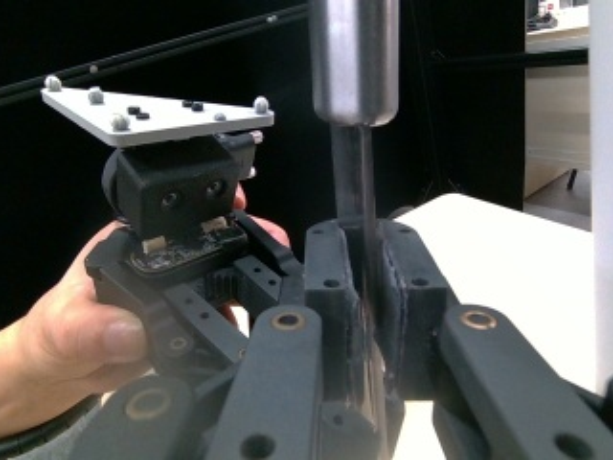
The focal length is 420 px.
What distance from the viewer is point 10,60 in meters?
0.944

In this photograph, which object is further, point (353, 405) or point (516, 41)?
point (516, 41)

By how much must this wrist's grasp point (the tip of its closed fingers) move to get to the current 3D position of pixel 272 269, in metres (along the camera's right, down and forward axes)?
(-0.027, 0.011, 0.071)

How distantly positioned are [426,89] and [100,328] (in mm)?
1372

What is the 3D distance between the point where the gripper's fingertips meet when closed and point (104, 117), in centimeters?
10.4

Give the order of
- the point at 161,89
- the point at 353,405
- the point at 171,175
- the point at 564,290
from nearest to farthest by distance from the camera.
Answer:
the point at 353,405
the point at 171,175
the point at 564,290
the point at 161,89

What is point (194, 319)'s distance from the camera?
0.148 metres

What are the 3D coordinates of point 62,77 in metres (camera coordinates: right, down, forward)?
(-0.576, -0.360, 0.998)

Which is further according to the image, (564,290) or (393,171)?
(393,171)

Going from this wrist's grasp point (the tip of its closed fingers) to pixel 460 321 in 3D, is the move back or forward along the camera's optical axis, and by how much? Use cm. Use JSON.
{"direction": "back", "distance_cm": 4.2}

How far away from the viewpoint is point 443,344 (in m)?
0.071

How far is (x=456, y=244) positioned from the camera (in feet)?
1.874

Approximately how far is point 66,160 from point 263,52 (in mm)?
625

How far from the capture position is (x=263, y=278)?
173mm

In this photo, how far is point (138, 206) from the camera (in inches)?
6.16

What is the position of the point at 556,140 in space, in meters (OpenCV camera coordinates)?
(0.967, -0.345, 1.568)

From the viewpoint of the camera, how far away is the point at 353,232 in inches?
4.09

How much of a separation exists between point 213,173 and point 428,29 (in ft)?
4.449

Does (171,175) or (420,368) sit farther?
(171,175)

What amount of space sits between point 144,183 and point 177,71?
3.619ft

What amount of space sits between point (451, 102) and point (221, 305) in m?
1.357

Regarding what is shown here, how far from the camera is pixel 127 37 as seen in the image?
41.58 inches

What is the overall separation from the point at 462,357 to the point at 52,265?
3.946ft

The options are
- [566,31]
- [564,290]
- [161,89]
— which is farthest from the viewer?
[566,31]

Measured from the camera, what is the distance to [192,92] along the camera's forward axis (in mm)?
1166

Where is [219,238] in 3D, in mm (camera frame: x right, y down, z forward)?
(-38, 4, 184)

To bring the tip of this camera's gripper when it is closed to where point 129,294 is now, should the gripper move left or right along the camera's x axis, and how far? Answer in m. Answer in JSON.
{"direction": "left", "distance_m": 0.078}
